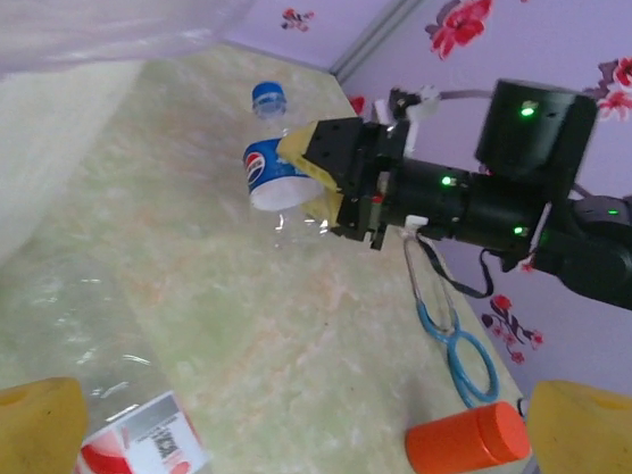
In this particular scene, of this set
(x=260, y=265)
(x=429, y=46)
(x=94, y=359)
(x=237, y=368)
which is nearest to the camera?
(x=94, y=359)

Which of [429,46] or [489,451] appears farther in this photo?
[429,46]

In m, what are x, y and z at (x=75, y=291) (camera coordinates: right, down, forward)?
(-0.177, 0.040, 0.321)

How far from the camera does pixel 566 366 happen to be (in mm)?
713

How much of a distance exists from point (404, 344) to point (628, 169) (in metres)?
0.41

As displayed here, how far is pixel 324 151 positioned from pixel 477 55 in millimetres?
549

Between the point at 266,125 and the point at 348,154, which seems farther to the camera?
the point at 266,125

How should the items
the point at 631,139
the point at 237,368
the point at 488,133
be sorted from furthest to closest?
the point at 631,139
the point at 237,368
the point at 488,133

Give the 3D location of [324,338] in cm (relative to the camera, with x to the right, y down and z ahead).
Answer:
(0.9, 10.7, 47.4)

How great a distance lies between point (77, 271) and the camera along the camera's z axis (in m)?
0.33

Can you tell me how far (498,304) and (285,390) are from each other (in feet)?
1.64

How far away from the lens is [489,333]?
2.572 feet

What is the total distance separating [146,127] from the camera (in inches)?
18.09

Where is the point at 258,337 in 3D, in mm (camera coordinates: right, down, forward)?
(-54, 94, 417)

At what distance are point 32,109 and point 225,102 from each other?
1.407 ft

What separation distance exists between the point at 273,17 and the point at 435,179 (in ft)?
1.64

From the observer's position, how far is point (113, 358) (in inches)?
11.26

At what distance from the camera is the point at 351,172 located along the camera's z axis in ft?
1.09

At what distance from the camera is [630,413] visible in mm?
74

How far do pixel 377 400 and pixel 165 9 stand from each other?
431 millimetres

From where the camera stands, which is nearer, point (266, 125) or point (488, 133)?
point (488, 133)

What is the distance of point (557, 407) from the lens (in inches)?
3.35

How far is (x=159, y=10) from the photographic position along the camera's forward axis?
0.15m
